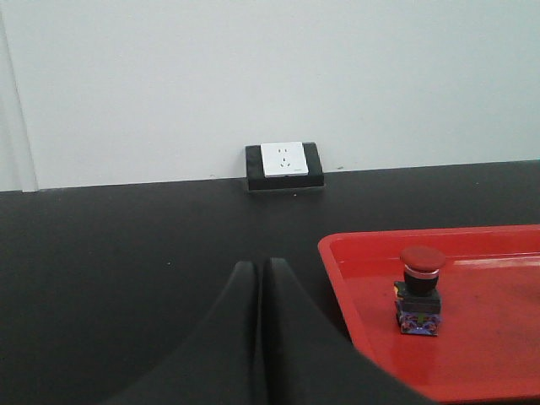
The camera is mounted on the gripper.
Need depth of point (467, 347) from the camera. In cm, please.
37.0 centimeters or so.

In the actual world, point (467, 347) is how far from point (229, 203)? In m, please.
The distance is about 0.454 meters.

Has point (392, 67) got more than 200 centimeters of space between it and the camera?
No.

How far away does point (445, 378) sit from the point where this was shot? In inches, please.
Approximately 13.3 inches.

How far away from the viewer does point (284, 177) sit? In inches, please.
31.3 inches from the camera.

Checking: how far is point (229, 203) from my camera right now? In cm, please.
The camera is 74.0 centimeters from point (229, 203).

